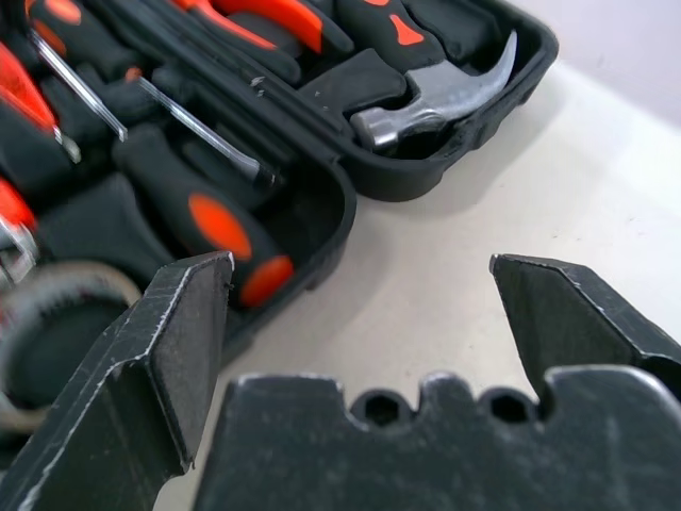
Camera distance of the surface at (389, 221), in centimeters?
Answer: I'd estimate 17.7 cm.
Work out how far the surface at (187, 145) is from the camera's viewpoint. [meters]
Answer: Looks like 0.172 m.
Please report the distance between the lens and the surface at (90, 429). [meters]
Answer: Somewhere near 0.053 m.
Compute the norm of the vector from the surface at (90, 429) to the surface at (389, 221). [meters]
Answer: About 0.139 m.
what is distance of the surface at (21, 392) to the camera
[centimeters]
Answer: It's 12.4 cm away.
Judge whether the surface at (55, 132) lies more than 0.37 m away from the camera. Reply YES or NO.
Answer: NO
